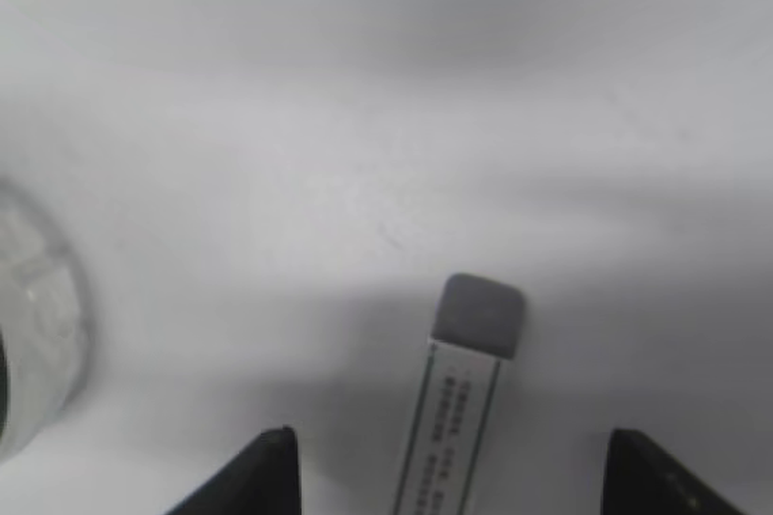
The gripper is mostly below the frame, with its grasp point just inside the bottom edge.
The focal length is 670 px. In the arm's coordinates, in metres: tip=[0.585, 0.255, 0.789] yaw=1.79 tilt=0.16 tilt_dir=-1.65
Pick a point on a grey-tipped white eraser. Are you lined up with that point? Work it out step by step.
Grey-tipped white eraser: at (448, 453)
Spot straight below the gripper: (453, 482)
Offset right in the picture ≈ -0.001 m
Offset up in the picture ≈ 0.005 m
Picture right, in the arm's axes = (cos(yaw), sin(yaw)) = (cos(1.79), sin(1.79)) = (-0.217, 0.976)
Picture up, in the arm's axes = (-sin(yaw), cos(yaw)) = (-0.976, -0.217)
Move = offset right * picture right + offset up * picture up = -0.001 * (-0.217, 0.976) + 0.005 * (-0.976, -0.217) = (-0.005, -0.002) m
Goal = tip + move = (0.585, 0.255) + (-0.005, -0.002) = (0.580, 0.253) m
Distance to move = sqrt((-0.005)^2 + (-0.002)^2) = 0.005 m
Lined up (within 0.02 m)? 0.005 < 0.02, so yes
